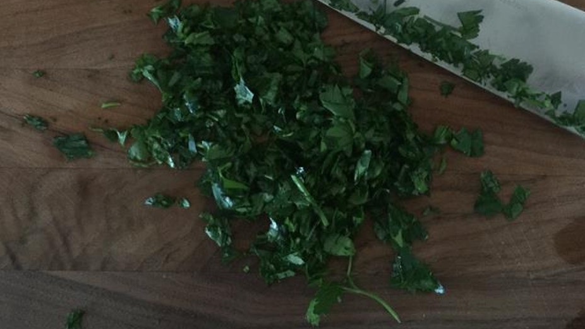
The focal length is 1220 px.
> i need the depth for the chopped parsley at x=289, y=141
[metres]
around 0.464 m
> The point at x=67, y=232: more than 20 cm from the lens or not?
yes
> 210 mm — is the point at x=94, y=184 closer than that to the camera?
no
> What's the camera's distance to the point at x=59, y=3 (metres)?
around 0.486 m
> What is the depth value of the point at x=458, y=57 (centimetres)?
around 47.1 cm
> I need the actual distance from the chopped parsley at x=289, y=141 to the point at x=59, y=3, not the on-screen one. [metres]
around 0.109 m
